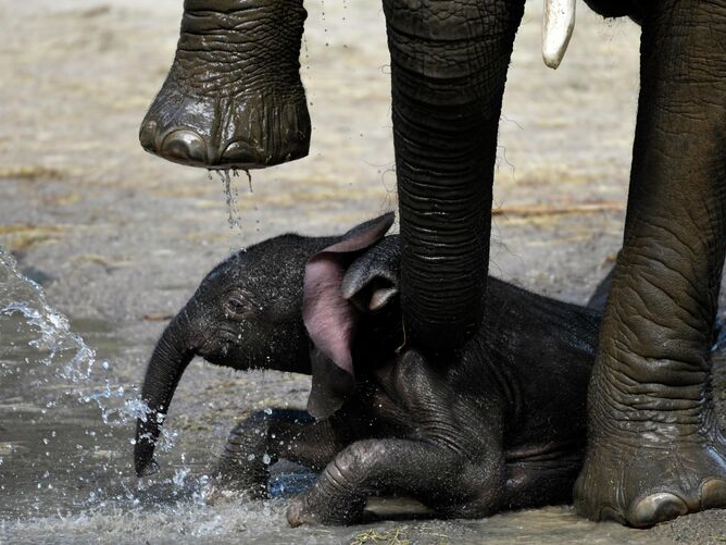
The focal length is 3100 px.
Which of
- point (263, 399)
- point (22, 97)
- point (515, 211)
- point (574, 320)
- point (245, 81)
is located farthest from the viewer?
point (22, 97)

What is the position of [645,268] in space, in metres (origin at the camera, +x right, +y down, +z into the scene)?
(0.79, -0.01, 8.65)

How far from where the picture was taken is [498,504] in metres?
9.10

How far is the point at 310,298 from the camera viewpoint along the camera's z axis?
9343 mm

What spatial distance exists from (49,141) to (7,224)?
5603mm

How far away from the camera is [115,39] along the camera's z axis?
96.6 ft

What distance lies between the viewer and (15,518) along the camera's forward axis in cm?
920

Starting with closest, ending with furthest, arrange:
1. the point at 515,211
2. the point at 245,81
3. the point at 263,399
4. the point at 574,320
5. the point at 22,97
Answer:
1. the point at 245,81
2. the point at 574,320
3. the point at 263,399
4. the point at 515,211
5. the point at 22,97

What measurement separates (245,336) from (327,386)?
0.65 metres

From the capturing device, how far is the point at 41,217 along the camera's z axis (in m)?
19.7

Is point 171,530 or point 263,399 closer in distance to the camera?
point 171,530

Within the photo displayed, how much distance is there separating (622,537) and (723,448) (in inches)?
25.0

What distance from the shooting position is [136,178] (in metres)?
22.1

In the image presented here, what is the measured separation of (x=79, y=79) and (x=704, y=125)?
20.1 meters

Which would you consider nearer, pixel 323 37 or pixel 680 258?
pixel 680 258

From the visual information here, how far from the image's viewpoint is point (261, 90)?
8.58 metres

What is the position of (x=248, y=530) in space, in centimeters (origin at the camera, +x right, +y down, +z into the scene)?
(-32, 73, 874)

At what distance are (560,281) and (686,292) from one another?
7173 millimetres

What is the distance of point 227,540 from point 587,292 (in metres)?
6.96

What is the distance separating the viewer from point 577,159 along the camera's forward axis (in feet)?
73.8

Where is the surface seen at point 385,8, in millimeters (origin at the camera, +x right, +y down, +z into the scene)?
(54, -639, 7500)

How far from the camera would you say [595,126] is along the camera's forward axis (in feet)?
81.0

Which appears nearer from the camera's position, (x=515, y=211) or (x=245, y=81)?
(x=245, y=81)
